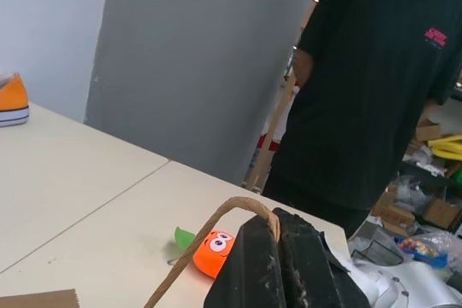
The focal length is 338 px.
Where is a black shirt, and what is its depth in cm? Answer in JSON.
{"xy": [374, 102], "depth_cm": 86.4}
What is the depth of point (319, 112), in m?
0.89
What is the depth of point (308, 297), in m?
0.06
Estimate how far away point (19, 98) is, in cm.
57.1
